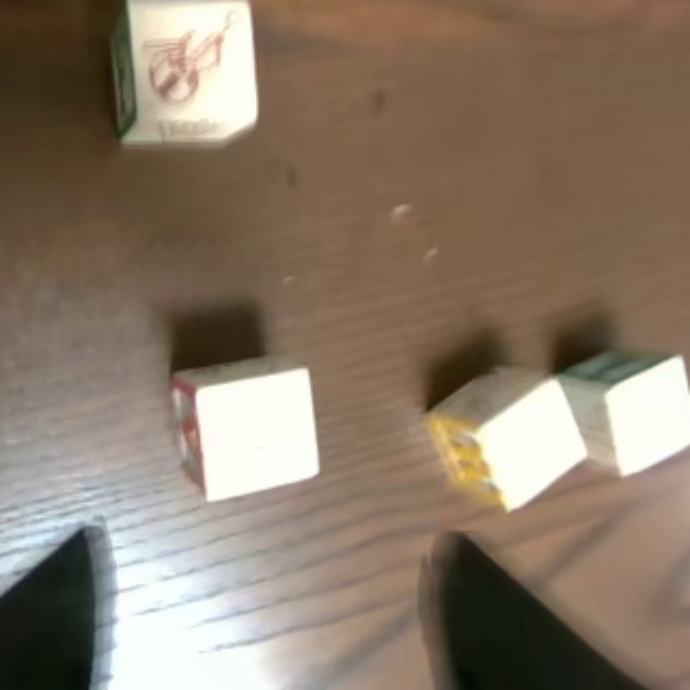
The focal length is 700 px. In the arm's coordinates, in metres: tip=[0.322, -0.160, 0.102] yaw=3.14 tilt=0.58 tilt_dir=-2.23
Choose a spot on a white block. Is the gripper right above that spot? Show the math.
White block: at (626, 389)
Where the gripper would land: (120, 433)
Error right in the image ≈ 0.157 m
Error up in the image ≈ 0.011 m
Image right, in the arm's axes = (cos(yaw), sin(yaw)) = (cos(3.14), sin(3.14)) = (-1.000, 0.002)
Image up, in the arm's axes = (-sin(yaw), cos(yaw)) = (-0.002, -1.000)
Move = error right × image right + error up × image up = 0.157 × (-1.000, 0.002) + 0.011 × (-0.002, -1.000) = (-0.157, -0.011) m
Target = tip + move = (0.322, -0.160) + (-0.157, -0.011) = (0.165, -0.171) m
Length of the move = √((-0.157)² + (-0.011)²) = 0.157 m
Lined up (within 0.02 m)? 0.157 ≥ 0.02, so no
